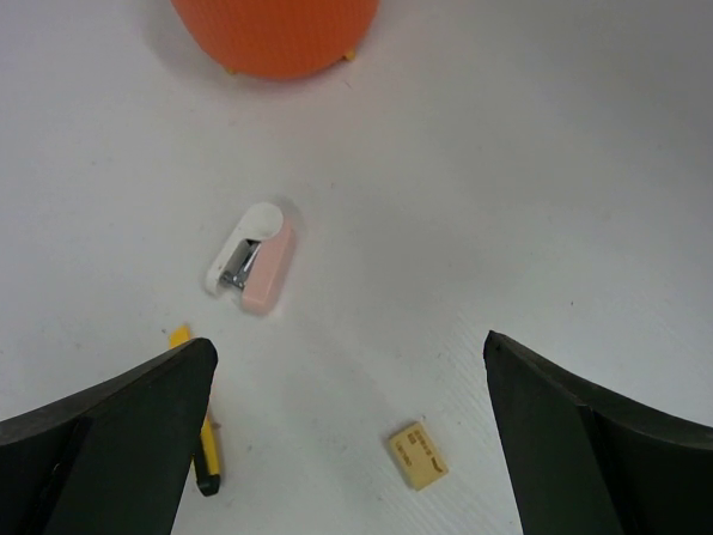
Is the separation between the tan eraser and the tool tip below 8.1 in?
Answer:
Yes
